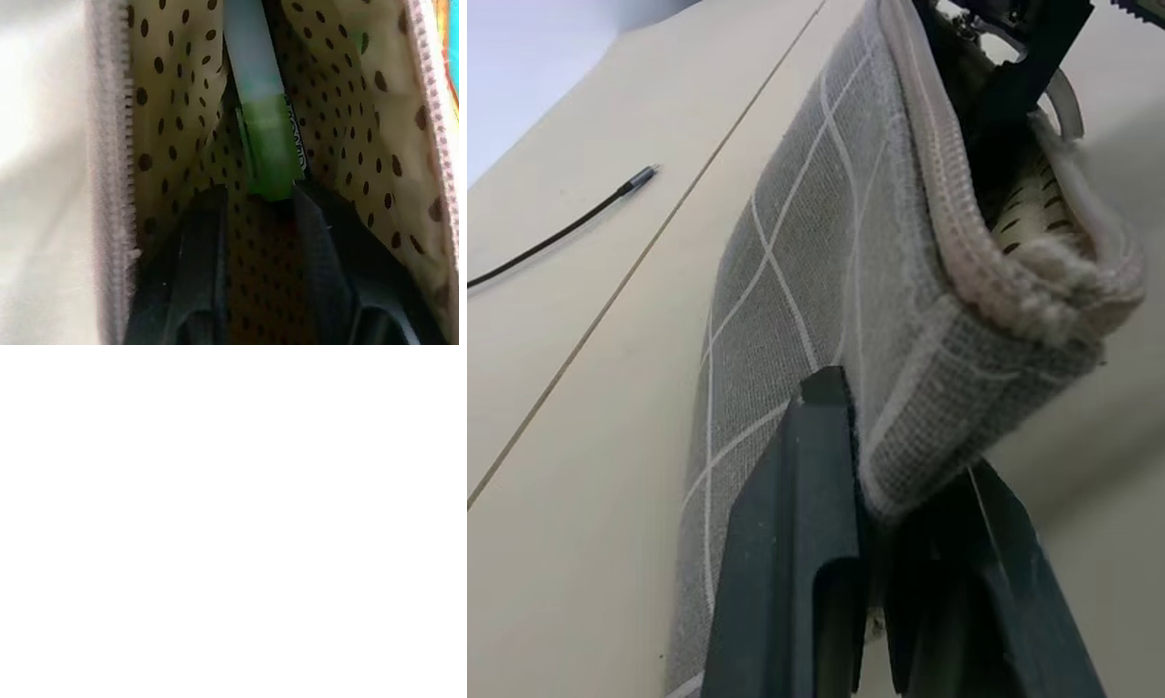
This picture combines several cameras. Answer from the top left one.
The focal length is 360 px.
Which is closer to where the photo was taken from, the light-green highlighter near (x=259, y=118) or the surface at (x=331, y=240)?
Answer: surface at (x=331, y=240)
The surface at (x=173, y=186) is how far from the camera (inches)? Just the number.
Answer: 3.3
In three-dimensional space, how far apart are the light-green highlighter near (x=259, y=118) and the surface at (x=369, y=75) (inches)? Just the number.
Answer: 2.2
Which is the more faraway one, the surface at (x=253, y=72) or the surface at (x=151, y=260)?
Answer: surface at (x=253, y=72)
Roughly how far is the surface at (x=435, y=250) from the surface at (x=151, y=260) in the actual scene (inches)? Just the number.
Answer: 2.0
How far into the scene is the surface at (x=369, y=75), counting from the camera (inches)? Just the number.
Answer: 2.8
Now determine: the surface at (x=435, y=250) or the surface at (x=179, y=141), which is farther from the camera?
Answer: surface at (x=179, y=141)
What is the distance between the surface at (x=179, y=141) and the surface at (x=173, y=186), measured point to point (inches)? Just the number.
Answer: 0.5
